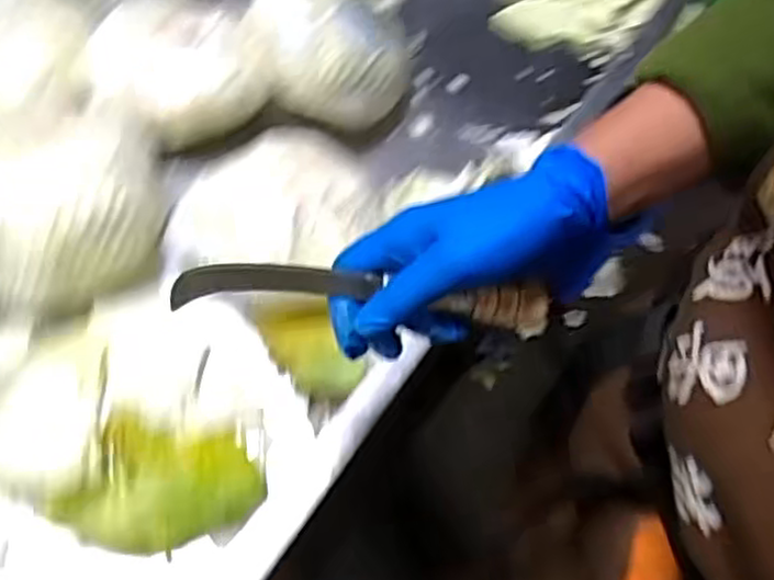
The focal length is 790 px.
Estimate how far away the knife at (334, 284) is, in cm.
42.7
